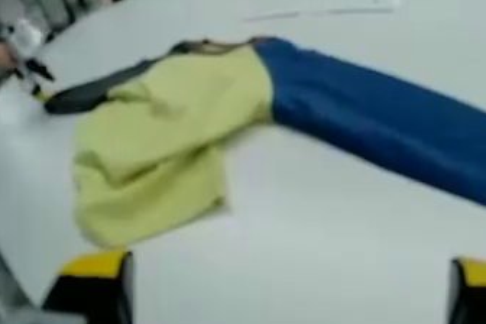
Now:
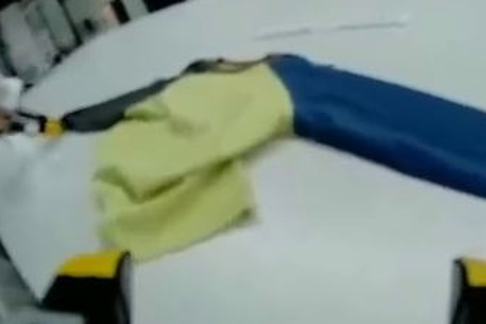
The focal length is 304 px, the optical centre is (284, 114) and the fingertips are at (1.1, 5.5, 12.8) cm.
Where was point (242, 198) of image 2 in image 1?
[215, 186]
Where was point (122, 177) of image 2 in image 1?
[100, 161]
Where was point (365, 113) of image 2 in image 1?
[345, 101]
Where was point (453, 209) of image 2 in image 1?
[433, 207]
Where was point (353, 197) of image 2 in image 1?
[327, 189]
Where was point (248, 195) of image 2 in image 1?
[221, 184]
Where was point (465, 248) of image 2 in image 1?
[452, 247]
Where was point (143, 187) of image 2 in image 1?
[120, 172]
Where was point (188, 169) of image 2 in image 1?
[164, 155]
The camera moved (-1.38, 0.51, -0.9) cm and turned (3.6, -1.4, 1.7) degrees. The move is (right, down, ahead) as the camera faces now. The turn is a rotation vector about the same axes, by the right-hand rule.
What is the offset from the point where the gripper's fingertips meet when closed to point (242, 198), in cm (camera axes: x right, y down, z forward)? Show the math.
Same point in image 1: (215, 186)
Lens distortion: small
With the camera's turn undone = (215, 186) rotated by (-3.6, 1.4, -1.7) degrees = (224, 208)
Shift in x = 224 − 242 = -18 px
Pixels from centre = 224 − 284 = -60 px
Depth = (focal length × move right − pixels from centre × move ahead) ÷ shift = (304 × (-1.38) − (-60) × (-0.9)) ÷ (-18) = (-419.52 − 54) ÷ (-18) = -473.52 ÷ (-18) = 26.3 cm
Right of the camera ≈ -3.8 cm
Down from the camera ≈ 7.5 cm
From the fingertips = (right, down, depth) − fingertips = (-3.8, 7.5, 26.3) − (1.1, 5.5, 12.8) = (-4.9, 2.0, 13.5) cm
Would the fingertips close on that exact spot? no
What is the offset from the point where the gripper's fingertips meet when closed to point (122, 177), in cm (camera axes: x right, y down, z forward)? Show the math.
Same point in image 1: (100, 161)
Lens distortion: too large to triangulate
Depth by eye ≈ 30.0 cm
Right of the camera ≈ -18.2 cm
Down from the camera ≈ 7.0 cm
From the fingertips = (right, down, depth) − fingertips = (-18.2, 7.0, 30.0) − (1.1, 5.5, 12.8) = (-19.3, 1.5, 17.2) cm
Would the fingertips close on that exact spot? no
